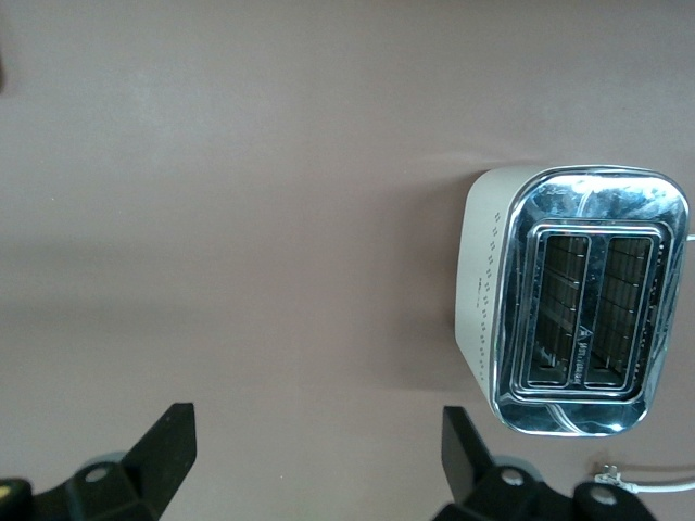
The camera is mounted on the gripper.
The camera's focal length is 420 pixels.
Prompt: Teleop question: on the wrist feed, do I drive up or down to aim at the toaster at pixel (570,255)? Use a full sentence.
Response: To line up on the toaster, the camera view shows the gripper should go up.

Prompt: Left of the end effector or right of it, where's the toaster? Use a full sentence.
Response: To grasp the toaster, the jaws have to slide right.

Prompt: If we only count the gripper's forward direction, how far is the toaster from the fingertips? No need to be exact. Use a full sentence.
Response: In the pointing direction, the distance still to close between the jaws and the toaster is 0.20m.

